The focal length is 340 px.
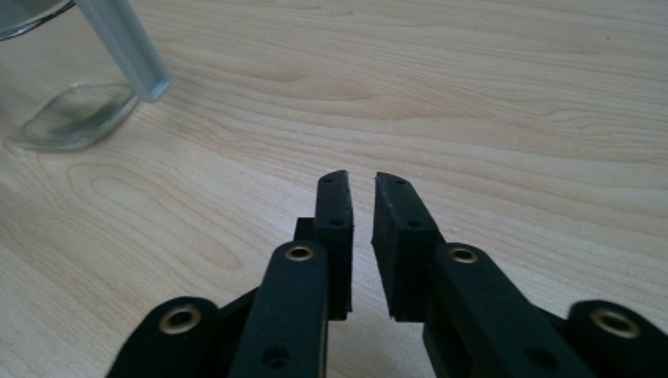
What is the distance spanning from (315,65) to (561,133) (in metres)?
0.163

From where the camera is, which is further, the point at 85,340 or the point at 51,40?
the point at 51,40

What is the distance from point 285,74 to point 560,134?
0.177m

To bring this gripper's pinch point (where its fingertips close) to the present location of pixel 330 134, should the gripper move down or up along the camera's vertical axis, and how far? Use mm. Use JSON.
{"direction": "up", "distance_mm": 38}

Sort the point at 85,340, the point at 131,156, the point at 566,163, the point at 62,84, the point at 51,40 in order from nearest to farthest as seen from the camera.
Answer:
the point at 85,340, the point at 566,163, the point at 131,156, the point at 62,84, the point at 51,40

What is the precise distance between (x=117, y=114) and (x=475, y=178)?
226 millimetres

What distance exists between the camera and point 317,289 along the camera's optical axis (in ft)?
0.200

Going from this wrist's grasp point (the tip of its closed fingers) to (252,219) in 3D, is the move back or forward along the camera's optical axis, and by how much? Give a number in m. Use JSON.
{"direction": "forward", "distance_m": 0.055}

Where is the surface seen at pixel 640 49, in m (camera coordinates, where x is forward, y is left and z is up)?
(0.233, -0.210, 0.095)

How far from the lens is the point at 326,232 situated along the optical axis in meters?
0.077

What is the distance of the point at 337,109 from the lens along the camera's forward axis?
0.215 meters

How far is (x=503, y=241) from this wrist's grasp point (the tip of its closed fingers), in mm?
78

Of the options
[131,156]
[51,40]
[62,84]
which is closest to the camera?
[131,156]

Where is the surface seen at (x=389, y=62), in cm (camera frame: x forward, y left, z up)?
(24.5, -4.0, 9.0)

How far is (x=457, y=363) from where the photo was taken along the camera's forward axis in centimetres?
6.1

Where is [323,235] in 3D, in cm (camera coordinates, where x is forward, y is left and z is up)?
(7.7, 0.2, -1.1)

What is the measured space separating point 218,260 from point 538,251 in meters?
0.140

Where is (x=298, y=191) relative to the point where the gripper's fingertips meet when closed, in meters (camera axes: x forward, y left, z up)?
(0.064, 0.027, 0.005)

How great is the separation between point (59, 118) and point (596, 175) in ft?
1.060

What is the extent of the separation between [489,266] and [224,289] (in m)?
0.114

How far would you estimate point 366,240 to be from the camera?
0.154m

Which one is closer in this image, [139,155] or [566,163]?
[566,163]

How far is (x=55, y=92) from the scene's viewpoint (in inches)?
9.83

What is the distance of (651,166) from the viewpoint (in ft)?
0.558

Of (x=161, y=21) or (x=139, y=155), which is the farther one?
(x=161, y=21)

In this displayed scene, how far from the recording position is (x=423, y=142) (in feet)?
0.630

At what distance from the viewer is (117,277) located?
0.153m
